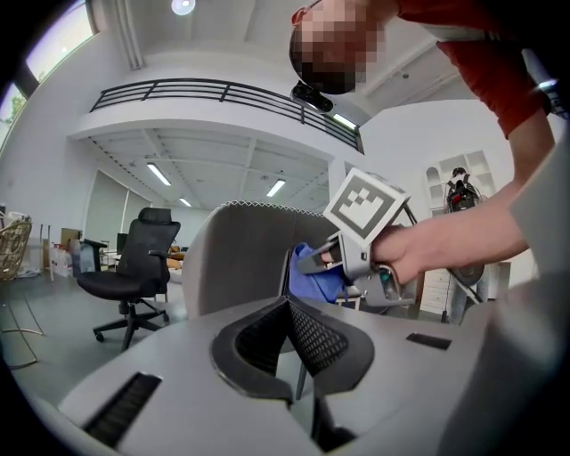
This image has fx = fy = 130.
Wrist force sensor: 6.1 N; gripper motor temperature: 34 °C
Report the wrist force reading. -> 6.1 N
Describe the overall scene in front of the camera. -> A person in a red top leans in from the right, with a hand on a gripper device that carries a patterned marker, next to some blue fabric and a grey padded surface. Behind is a bright, high-ceilinged room with white walls, an upper level with a black railing, and a black office chair on the left. The camera's own dark gripper jaws are in the foreground.
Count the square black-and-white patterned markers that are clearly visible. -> There is one square black-and-white patterned marker.
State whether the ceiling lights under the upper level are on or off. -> They are on.
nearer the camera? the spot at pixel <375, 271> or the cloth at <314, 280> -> the spot at pixel <375, 271>
